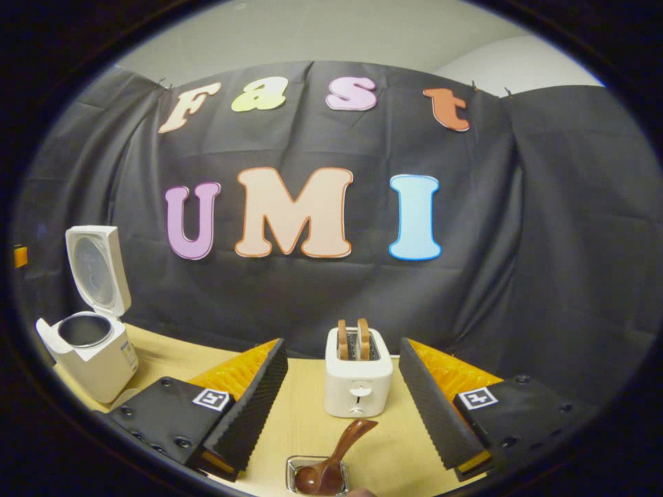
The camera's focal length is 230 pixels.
Q1. Is it point [239, 385] or point [218, 270] that's farther from the camera?
A1. Point [218, 270]

Q2. Which is closest to the camera between point [353, 393] and point [190, 244]?
A2. Point [353, 393]

Q3. does point [166, 245] sit further than 100 centimetres away from the lens
Return a boolean.
A3. False

Q4. How far into the scene is point [158, 241], counting from the camera, in cm? No need to be exact. Don't use digits.
A4. Sixty-five centimetres

Q5. How far from the camera would you say point [265, 200] is, in cm? No need to be exact. Don't use digits.
A5. Sixty-four centimetres

